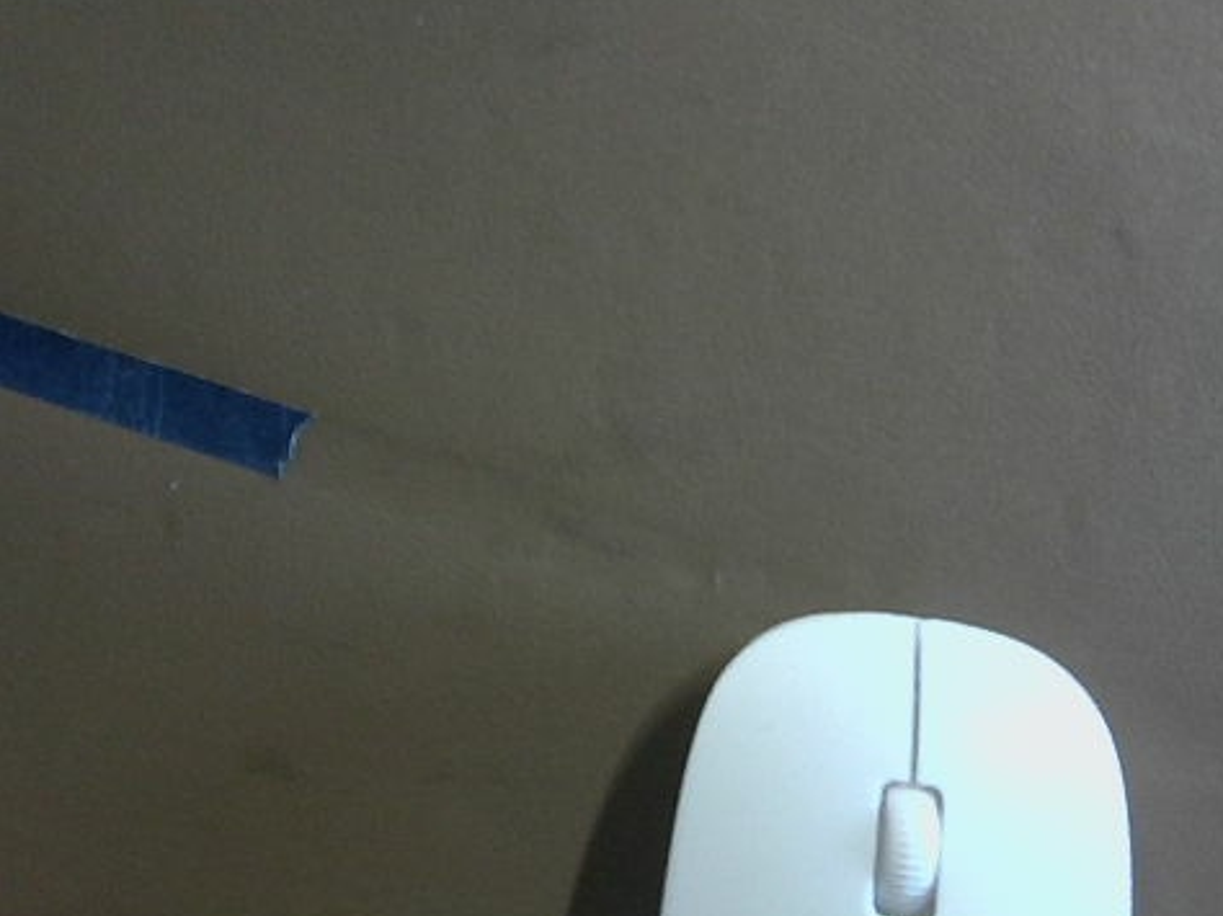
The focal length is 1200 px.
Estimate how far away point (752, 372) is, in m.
0.17
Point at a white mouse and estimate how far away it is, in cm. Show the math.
Location: (896, 878)
Edges: (672, 846), (1128, 846)
Size in the image = 1128 − 672 = 456 px
Real size ≈ 5.5 cm
Distance from the camera = focal length × real size ÷ size in the image = 1200 × 5.5 ÷ 456 = 14.5 cm
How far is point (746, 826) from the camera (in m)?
0.14
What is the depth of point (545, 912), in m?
0.17
